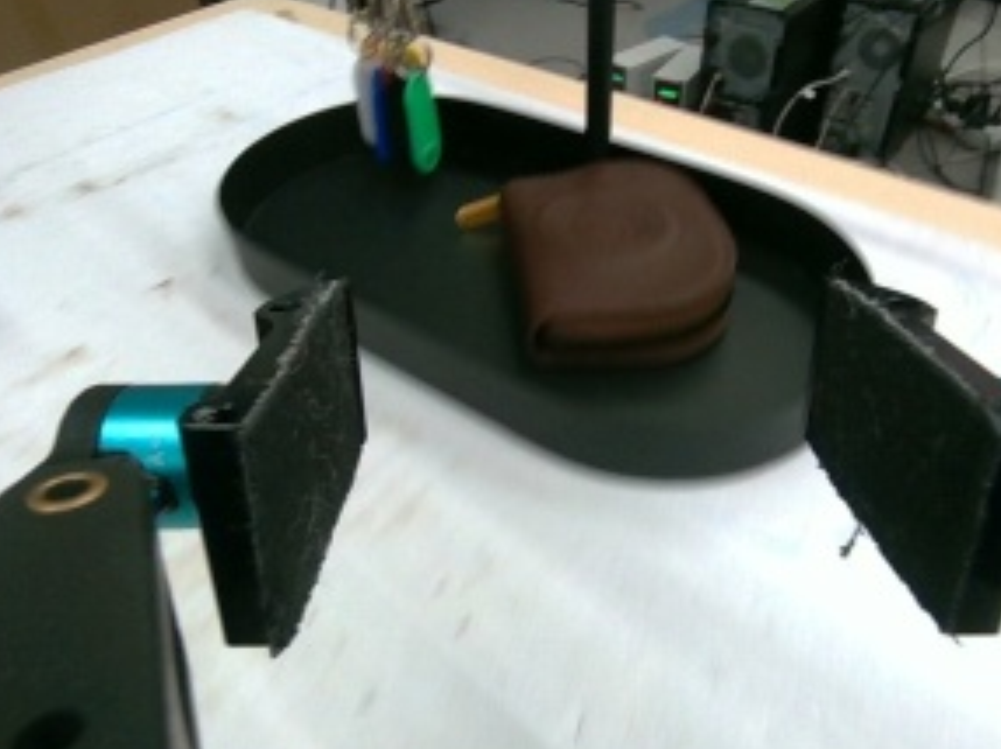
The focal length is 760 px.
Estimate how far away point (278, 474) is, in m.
0.08
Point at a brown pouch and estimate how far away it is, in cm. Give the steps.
Pixel: (621, 236)
Edges: (520, 285), (733, 243)
Span in pixels = √((733 − 520)² + (285 − 243)²) = 217 px
Actual span ≈ 8.3 cm
Depth = focal length × actual span / span in pixels = 760 × 8.3 / 217 = 29.1 cm
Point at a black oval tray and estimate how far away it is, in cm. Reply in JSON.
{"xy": [330, 215], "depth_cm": 37.6}
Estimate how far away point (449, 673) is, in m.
0.20
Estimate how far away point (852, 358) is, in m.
0.10
